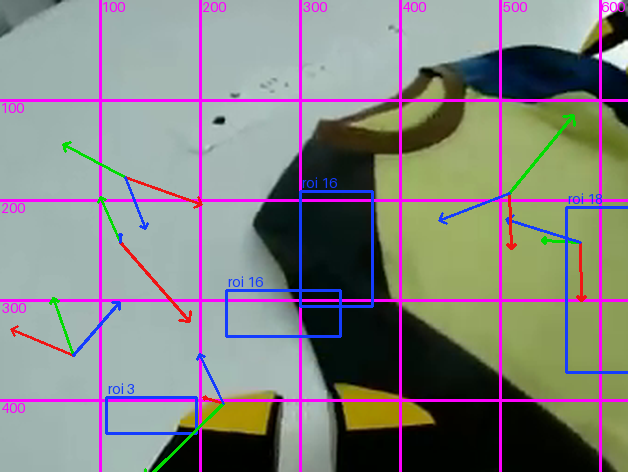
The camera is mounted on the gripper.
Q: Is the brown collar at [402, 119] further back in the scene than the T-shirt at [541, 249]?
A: Yep
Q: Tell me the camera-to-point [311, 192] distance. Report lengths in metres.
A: Close to 0.233 meters.
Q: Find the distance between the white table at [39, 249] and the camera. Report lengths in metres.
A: Roughly 0.216 meters from the viewpoint.
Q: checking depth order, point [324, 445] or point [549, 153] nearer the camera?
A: Point [324, 445] is closer to the camera.
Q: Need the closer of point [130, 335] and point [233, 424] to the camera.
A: Point [233, 424] is closer.
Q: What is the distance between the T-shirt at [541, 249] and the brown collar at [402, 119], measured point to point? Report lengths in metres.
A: It's about 0.134 meters.
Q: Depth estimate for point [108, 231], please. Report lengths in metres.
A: Estimated at 0.225 meters.
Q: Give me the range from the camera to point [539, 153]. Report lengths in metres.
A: About 0.255 meters from the camera.
